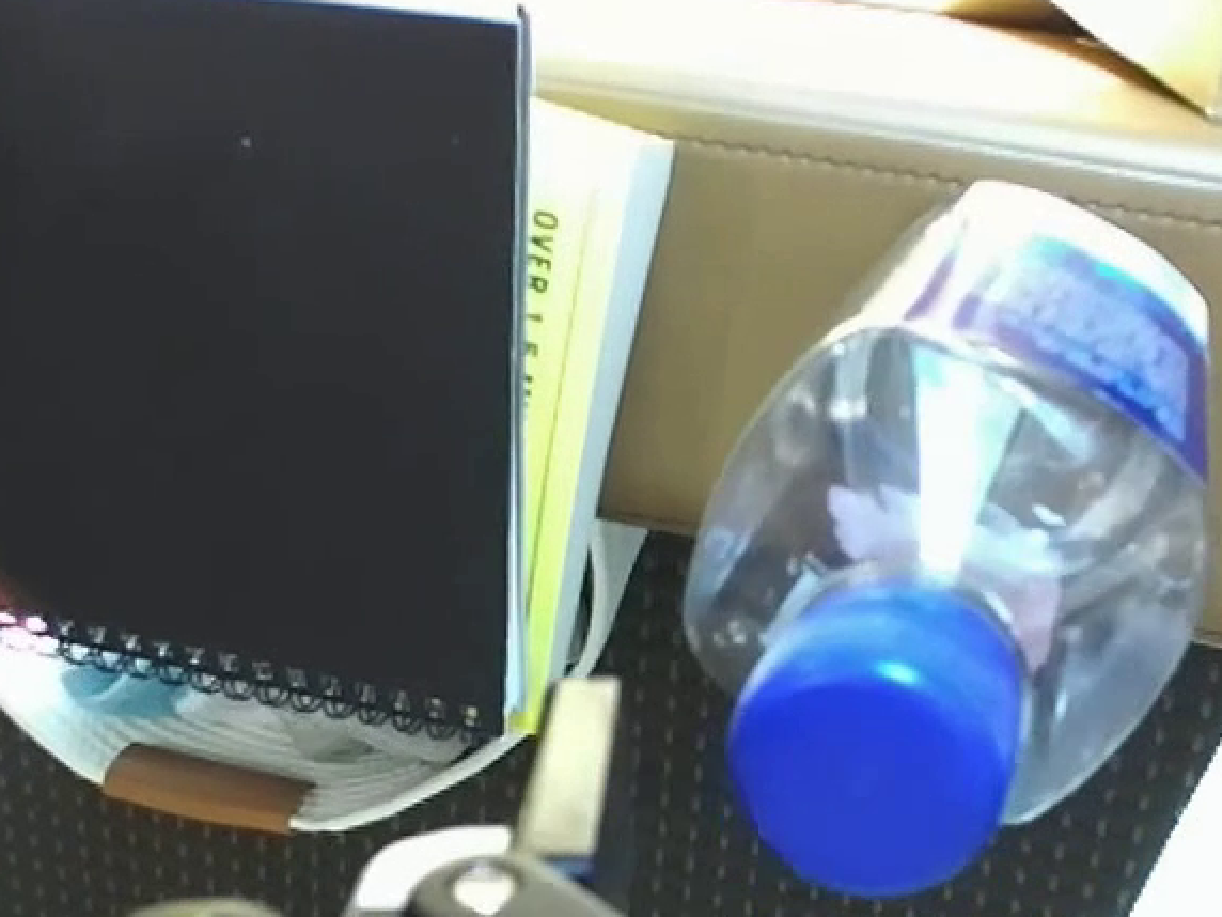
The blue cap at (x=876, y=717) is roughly 31 mm across.
